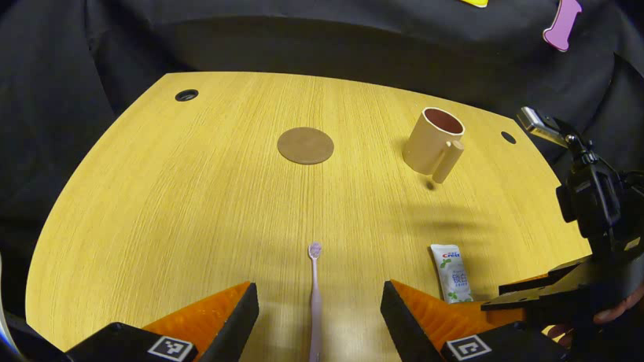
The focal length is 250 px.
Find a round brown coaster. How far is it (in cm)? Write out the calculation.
Location: (305, 145)
Edges: (277, 145), (334, 145)
Apparent size = 334 - 277 = 57 px
Real size ~ 9.3 cm
Depth = focal length * real size / apparent size = 250 * 9.3 / 57 = 40.8 cm
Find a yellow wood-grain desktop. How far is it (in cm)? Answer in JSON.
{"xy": [177, 214], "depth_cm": 28.1}
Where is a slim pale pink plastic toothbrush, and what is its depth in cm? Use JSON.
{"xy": [315, 308], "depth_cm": 23.1}
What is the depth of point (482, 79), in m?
0.552
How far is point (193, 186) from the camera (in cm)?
31.4
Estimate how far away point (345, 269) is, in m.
0.269
